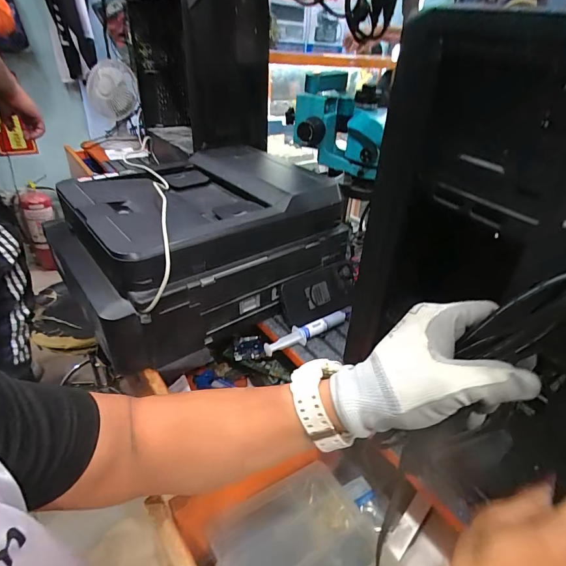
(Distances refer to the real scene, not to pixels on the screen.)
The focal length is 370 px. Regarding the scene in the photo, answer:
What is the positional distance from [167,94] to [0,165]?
4.885ft

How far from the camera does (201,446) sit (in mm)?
325

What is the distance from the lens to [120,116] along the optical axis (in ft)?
5.283

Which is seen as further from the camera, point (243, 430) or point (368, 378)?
point (243, 430)

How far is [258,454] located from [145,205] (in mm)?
432

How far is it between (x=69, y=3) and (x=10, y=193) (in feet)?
3.482

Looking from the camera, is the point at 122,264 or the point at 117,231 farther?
the point at 117,231

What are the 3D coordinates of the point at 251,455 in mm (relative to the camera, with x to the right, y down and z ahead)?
(-28, 151, 316)

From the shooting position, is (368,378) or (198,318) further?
(198,318)

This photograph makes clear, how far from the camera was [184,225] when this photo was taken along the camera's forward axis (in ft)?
1.747

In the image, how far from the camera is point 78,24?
1821 millimetres

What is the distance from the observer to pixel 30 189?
2146 millimetres

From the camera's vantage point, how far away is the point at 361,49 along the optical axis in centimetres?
176.1

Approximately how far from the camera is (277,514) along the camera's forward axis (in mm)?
450

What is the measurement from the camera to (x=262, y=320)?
2.028 ft

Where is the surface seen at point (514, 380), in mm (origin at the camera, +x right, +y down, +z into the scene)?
(148, 63, 234)

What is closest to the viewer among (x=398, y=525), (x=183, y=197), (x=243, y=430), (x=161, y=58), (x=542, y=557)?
(x=542, y=557)

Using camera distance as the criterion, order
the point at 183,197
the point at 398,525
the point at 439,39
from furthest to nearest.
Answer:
the point at 183,197
the point at 398,525
the point at 439,39

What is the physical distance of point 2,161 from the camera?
7.034 feet

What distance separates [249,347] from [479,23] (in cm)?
54.4

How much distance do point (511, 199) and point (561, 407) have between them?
0.533 ft

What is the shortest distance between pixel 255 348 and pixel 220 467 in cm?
34.0

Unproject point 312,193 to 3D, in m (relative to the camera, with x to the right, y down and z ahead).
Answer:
(0.047, -0.145, 0.606)
